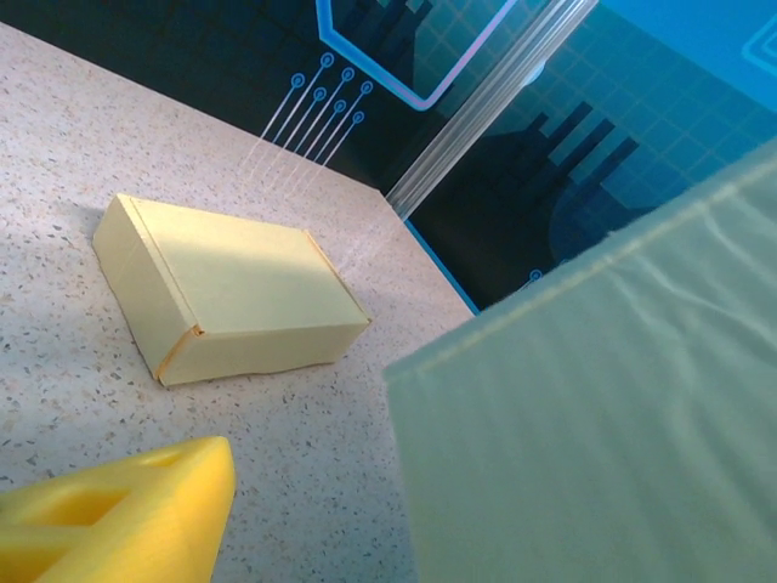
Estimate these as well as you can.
Operator: Grasp planning: width of the box at pixel [225, 296]? No need to be exact.
Robot: 16cm, roughly.
Operator: Need depth of the box at pixel [225, 296] from the camera. No need to be exact.
Robot: Roughly 26cm.
